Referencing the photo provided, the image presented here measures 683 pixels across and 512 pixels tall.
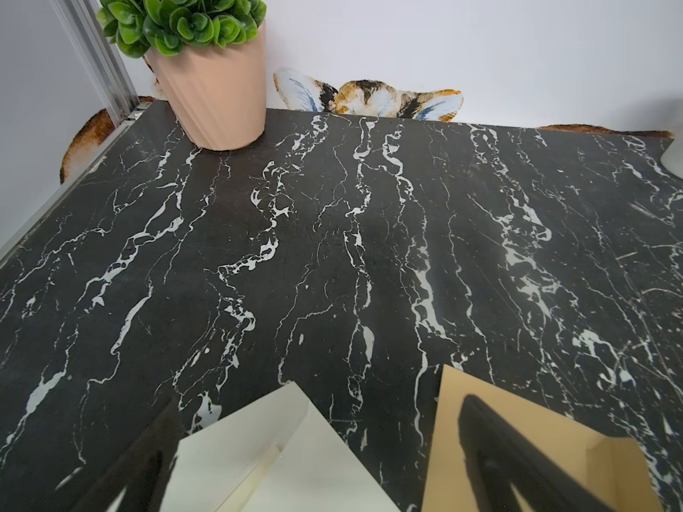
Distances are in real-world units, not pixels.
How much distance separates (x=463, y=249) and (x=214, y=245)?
24.6 cm

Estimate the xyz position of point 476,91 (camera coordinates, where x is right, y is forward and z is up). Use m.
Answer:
(0.195, 0.428, 0.226)

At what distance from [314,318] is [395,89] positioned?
0.357 m

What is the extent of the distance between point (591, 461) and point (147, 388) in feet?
0.987

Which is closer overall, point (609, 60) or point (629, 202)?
point (629, 202)

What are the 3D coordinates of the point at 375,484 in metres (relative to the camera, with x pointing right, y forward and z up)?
(0.020, 0.180, -0.131)

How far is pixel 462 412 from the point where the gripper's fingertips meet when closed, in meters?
0.047

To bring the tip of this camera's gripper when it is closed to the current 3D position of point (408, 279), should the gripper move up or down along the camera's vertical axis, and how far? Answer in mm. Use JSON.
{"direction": "up", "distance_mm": 29}

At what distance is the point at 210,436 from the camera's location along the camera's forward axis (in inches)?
7.22

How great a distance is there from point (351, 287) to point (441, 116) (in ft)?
1.114

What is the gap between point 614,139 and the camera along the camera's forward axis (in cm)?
42.9

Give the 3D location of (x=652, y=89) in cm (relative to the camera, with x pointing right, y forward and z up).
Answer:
(42.3, 42.0, 21.4)

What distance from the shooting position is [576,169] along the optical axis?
38.2 cm

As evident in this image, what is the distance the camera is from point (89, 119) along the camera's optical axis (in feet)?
1.275

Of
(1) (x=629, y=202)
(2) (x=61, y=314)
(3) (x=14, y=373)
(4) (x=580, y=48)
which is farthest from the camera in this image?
(4) (x=580, y=48)

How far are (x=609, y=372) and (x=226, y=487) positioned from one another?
282mm

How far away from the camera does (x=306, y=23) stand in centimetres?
36.9

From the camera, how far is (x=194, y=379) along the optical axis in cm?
20.5

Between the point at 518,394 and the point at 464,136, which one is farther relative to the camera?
the point at 464,136

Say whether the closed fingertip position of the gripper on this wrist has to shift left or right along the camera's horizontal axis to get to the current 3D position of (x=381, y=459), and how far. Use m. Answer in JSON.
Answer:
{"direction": "right", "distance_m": 0.032}

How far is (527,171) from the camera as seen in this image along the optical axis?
37.3 cm

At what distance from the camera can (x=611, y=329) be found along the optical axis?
0.836 ft

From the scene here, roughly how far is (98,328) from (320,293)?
0.182 meters

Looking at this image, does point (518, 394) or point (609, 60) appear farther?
point (609, 60)

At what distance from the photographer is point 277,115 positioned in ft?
1.373

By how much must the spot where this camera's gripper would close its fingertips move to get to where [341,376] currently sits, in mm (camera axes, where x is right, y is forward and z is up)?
(6, 119, -35)

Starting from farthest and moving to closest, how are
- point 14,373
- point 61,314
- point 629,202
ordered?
point 629,202, point 61,314, point 14,373
